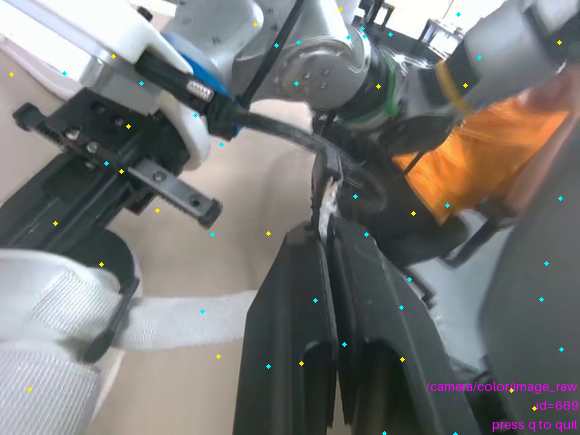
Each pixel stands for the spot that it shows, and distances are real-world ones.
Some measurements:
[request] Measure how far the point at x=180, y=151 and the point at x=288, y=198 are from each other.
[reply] 16.0 cm
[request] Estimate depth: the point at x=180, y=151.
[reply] 17.1 cm
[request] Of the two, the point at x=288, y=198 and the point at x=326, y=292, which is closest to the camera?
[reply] The point at x=326, y=292
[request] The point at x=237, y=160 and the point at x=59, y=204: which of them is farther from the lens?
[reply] The point at x=237, y=160
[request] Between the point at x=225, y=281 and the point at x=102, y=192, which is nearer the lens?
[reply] The point at x=102, y=192
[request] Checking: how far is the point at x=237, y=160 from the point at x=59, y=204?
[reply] 21.1 cm
